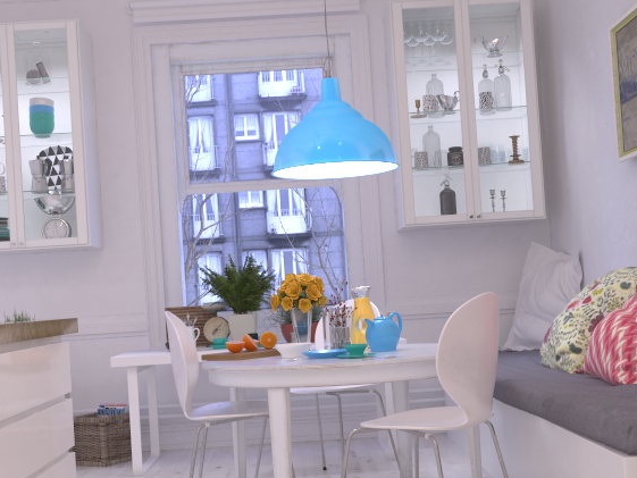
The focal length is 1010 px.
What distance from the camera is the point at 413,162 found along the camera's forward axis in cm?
581

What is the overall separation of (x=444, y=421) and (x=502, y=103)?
9.75 ft

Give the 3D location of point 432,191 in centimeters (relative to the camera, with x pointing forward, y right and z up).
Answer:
(581, 65, 27)

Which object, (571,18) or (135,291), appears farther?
(135,291)

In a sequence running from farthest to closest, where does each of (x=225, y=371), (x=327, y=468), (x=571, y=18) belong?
(x=571, y=18), (x=327, y=468), (x=225, y=371)

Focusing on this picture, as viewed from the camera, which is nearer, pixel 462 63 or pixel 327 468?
pixel 327 468

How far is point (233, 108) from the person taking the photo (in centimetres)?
636

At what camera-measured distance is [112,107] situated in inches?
244

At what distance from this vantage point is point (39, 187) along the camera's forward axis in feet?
18.9

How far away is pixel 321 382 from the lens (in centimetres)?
347

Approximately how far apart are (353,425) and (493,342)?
3034 mm

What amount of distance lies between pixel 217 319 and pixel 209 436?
838mm

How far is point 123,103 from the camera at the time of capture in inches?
244

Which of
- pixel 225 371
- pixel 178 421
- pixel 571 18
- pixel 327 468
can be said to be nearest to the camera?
pixel 225 371

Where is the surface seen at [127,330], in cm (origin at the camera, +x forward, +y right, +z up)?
(609, -116, -56)

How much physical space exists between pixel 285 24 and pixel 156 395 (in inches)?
93.9

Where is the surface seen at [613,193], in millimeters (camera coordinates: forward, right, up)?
(4965, 1447, 222)

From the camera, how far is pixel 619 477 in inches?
107

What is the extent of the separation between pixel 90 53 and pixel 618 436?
4384 mm

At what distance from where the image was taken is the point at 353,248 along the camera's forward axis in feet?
20.4

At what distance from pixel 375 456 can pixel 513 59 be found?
2406 mm

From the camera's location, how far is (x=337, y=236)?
31.3 ft
